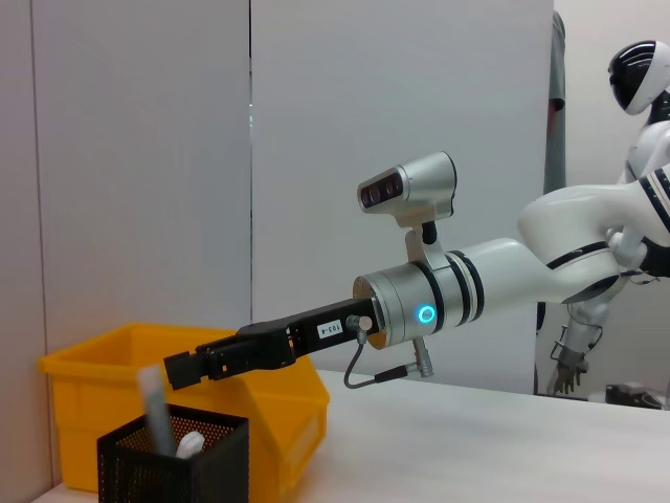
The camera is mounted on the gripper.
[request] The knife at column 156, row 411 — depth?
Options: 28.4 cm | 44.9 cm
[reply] 44.9 cm
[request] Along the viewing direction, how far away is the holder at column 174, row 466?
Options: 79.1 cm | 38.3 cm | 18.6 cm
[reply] 38.3 cm
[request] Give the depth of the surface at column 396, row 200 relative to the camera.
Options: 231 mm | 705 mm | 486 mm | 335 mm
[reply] 486 mm
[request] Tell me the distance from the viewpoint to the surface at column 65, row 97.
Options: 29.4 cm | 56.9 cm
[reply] 56.9 cm
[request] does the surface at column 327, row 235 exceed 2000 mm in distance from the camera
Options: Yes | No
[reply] No
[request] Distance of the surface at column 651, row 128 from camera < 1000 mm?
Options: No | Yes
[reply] No
